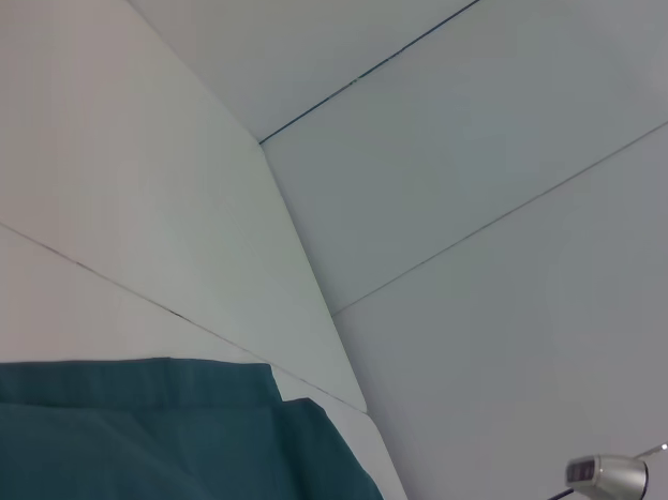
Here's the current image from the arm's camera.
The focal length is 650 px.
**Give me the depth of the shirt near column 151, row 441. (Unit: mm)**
419 mm

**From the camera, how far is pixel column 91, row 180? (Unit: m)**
0.543 m

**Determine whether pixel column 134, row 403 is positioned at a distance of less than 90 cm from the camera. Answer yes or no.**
yes

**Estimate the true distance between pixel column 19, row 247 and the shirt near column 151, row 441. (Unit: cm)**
14.7 cm

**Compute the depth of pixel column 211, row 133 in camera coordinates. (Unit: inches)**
38.0 in

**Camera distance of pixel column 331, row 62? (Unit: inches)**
44.2 in

